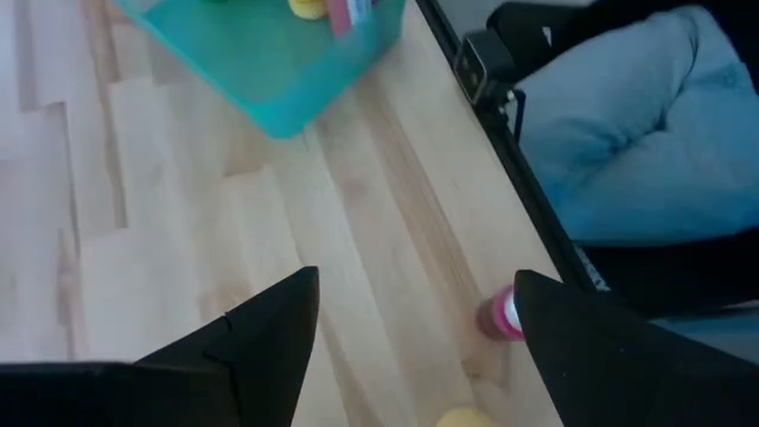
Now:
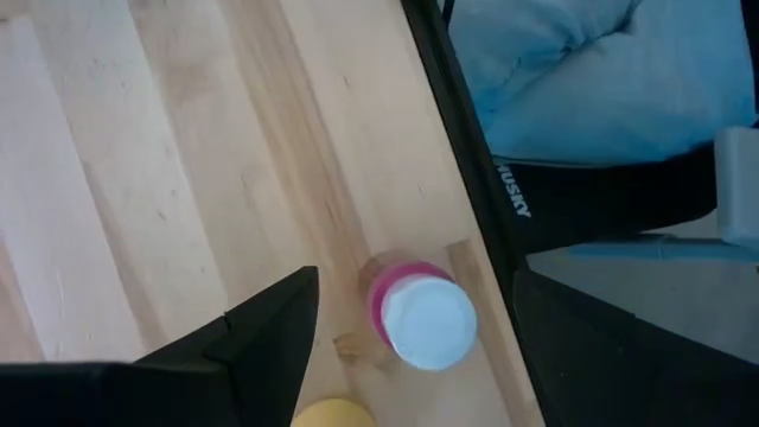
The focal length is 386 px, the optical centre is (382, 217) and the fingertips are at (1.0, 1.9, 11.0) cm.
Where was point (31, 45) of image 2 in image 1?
[272, 181]
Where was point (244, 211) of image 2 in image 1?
[397, 279]
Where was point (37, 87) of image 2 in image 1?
[273, 204]
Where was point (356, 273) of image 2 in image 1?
[474, 313]
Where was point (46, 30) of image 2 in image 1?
[279, 171]
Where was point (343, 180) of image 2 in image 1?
[460, 251]
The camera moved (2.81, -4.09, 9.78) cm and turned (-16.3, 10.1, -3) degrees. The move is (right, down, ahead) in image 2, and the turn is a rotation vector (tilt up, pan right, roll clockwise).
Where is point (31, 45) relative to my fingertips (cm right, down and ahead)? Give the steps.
Match in image 1: (272, 181)
Lens distortion: small
Corrected for the turn = (272, 181) rotated by (16.3, -10.1, 3) degrees = (187, 48)
Disparity in x = 187 - 31 = 156 px
Pixels from centre = 187 - 382 = -195 px
Depth = (focal length × move right - pixels from centre × move ahead) / disparity = (386 × 2.81 - (-195) × 9.78) / 156 = (1084.66 - (-1907.1)) / 156 = 2991.76 / 156 = 19.2 cm
Right of the camera ≈ -17.7 cm
Down from the camera ≈ -8.6 cm
From the fingertips = (right, down, depth) - fingertips = (-17.7, -8.6, 19.2) - (1.0, 1.9, 11.0) = (-18.7, -10.5, 8.2) cm
Between the fingers? no
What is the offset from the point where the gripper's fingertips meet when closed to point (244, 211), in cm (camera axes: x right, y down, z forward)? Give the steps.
Match in image 1: (397, 279)
Lens distortion: small
Corrected for the turn = (397, 279) rotated by (16.3, -10.1, 3) degrees = (328, 167)
Disparity in x = 328 - 244 = 84 px
Pixels from centre = 328 - 382 = -54 px
Depth = (focal length × move right - pixels from centre × move ahead) / disparity = (386 × 2.81 - (-54) × 9.78) / 84 = (1084.66 - (-528.12)) / 84 = 1612.78 / 84 = 19.2 cm
Right of the camera = (x - centre x) × depth / focal length = (244 - 382) × 19.2 / 386 = -6.9 cm
Down from the camera = (y - centre y) × depth / focal length = (211 - 217) × 19.2 / 386 = -0.3 cm
From the fingertips = (right, down, depth) - fingertips = (-6.9, -0.3, 19.2) - (1.0, 1.9, 11.0) = (-7.9, -2.2, 8.2) cm
Between the fingers? no
